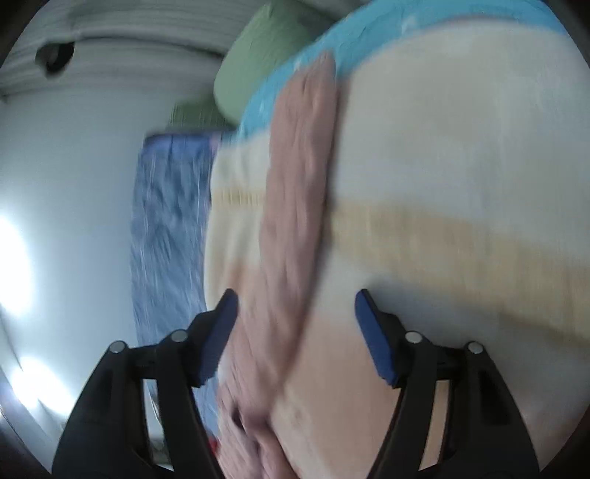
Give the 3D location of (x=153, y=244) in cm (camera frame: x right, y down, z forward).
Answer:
(-61.6, 3.6, 88.0)

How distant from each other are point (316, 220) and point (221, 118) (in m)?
0.938

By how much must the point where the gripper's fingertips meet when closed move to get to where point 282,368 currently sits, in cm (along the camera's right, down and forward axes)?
(-0.9, 6.3, 2.4)

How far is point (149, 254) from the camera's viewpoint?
888 mm

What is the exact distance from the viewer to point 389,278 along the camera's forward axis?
0.091 metres

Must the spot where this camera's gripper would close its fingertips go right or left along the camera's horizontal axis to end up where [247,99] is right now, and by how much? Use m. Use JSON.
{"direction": "left", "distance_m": 0.114}

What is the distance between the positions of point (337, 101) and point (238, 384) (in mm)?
273

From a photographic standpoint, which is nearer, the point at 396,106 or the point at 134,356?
the point at 134,356

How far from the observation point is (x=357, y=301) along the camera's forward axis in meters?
0.102

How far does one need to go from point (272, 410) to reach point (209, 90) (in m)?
1.131

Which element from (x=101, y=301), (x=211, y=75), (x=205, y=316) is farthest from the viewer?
(x=101, y=301)

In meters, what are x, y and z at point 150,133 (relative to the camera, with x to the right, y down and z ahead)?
(-0.637, -0.458, 0.806)

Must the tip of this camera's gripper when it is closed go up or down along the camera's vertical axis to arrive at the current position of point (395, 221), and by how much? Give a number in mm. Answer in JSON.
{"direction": "up", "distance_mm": 43}

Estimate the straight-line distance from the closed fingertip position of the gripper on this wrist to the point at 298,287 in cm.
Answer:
1.7

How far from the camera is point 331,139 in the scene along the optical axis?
13.7 centimetres

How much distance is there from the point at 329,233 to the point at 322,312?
0.045 m

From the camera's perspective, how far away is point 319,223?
0.463 feet

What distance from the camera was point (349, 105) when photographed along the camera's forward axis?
12.1 cm

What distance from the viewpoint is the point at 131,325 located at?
99.3 cm

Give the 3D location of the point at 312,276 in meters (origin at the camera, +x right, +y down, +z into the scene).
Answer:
(0.012, 0.025, 0.141)

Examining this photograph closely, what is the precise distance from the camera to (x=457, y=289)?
63mm

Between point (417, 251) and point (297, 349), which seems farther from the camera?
point (297, 349)

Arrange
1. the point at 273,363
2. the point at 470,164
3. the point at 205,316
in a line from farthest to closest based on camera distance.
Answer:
1. the point at 273,363
2. the point at 205,316
3. the point at 470,164

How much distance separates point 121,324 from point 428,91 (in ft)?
4.897

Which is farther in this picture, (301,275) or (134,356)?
(301,275)

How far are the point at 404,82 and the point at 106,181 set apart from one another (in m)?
1.306

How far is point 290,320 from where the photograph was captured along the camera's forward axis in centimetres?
14.8
